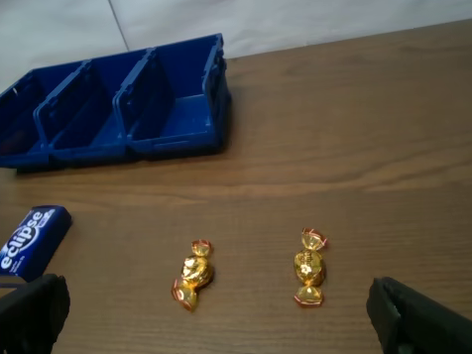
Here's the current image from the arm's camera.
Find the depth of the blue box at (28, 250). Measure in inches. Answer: around 11.0 in
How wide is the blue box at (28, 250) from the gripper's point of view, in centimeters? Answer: around 4.2 cm
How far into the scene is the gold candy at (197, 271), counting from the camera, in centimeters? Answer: around 24.2 cm
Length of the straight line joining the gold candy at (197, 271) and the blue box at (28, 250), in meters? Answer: around 0.155 m
